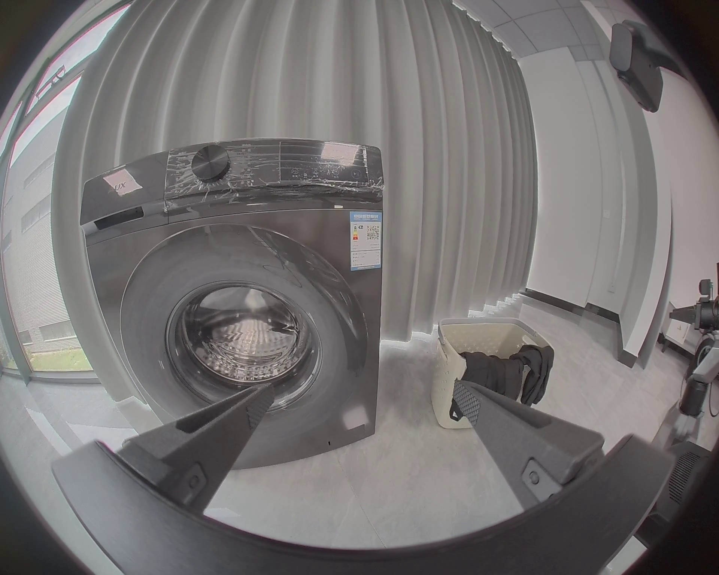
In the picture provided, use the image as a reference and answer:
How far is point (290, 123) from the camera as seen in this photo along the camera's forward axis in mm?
582

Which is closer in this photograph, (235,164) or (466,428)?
(235,164)

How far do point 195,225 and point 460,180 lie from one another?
124.6cm

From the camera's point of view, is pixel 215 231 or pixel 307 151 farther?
pixel 307 151

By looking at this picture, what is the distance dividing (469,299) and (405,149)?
42.20 inches

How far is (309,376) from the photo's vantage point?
386 mm

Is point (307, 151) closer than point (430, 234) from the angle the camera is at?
Yes

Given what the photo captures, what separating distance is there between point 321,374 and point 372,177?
393 mm

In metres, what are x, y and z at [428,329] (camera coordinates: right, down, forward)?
(0.438, 0.268, 1.178)

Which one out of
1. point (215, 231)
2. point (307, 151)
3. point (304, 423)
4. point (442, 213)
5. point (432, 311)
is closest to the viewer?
point (215, 231)

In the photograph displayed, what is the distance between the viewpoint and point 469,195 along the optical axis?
1052 mm

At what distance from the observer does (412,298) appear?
3.379 feet

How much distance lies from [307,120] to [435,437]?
1.297 m

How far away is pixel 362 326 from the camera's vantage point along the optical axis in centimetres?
36.1

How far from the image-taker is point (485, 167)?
1.108m

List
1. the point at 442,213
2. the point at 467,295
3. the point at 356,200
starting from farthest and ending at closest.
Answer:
1. the point at 467,295
2. the point at 442,213
3. the point at 356,200

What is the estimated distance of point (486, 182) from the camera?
1.141 meters

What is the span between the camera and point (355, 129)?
699 mm

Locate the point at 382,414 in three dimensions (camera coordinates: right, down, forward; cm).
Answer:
(9.0, 49.8, 67.6)

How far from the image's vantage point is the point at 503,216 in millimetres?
1271

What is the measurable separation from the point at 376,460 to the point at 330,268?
0.628 meters

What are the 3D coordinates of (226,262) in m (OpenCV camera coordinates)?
(-0.195, -0.037, 0.252)

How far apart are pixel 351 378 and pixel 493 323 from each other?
2.062ft
